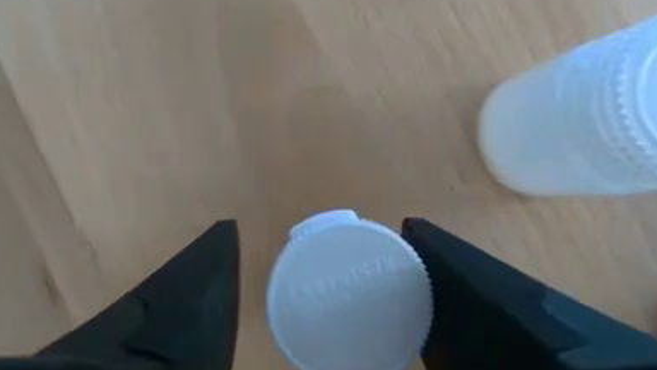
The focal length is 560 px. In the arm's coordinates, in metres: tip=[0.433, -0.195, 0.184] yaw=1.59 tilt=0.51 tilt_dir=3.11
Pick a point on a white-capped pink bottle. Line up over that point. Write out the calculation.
White-capped pink bottle: at (349, 300)
Going straight down, the gripper lands at: (329, 239)
Gap right in the image ≈ 0.000 m
Gap up in the image ≈ -0.009 m
Image right, in the arm's axes = (cos(yaw), sin(yaw)) = (cos(1.59), sin(1.59)) = (-0.019, 1.000)
Image up, in the arm's axes = (-sin(yaw), cos(yaw)) = (-1.000, -0.019)
Move = gap right × image right + gap up × image up = 0.000 × (-0.019, 1.000) + (-0.009) × (-1.000, -0.019) = (0.009, 0.000) m
New position = tip + move = (0.433, -0.195) + (0.009, 0.000) = (0.442, -0.195) m
Distance to move = √(0.009² + 0.000²) = 0.009 m
Lined up to begin with (within 0.02 m)? 0.009 < 0.02, so yes
